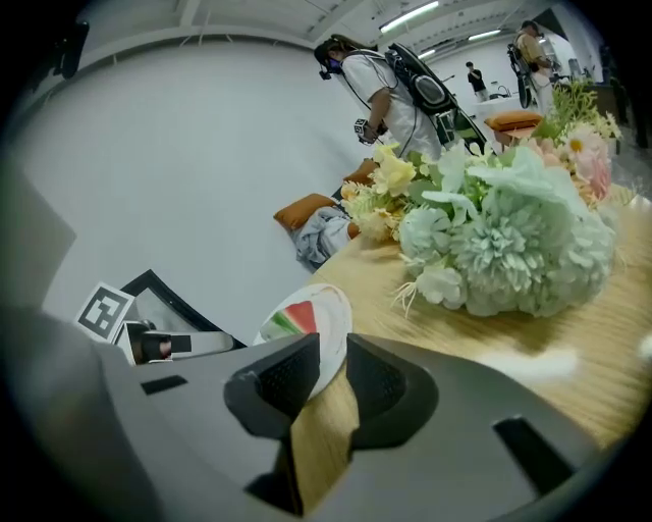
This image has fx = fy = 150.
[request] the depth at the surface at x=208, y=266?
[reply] ~24.1 inches.
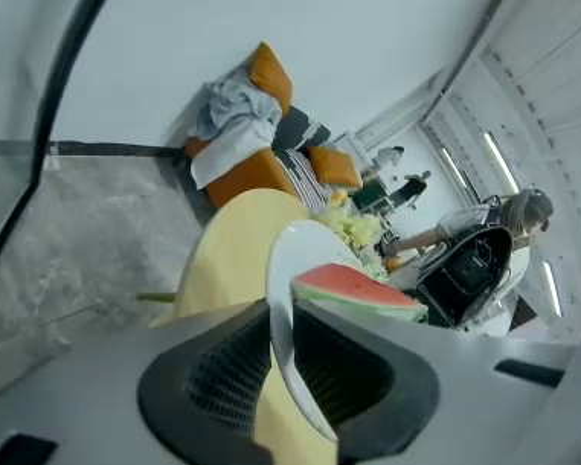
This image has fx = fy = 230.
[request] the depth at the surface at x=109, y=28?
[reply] ~14.0 inches.
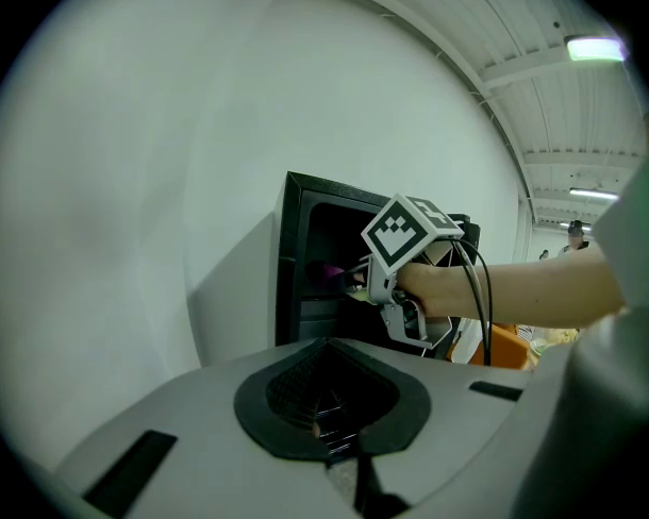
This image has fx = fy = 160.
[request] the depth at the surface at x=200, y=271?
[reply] ~17.3 inches.
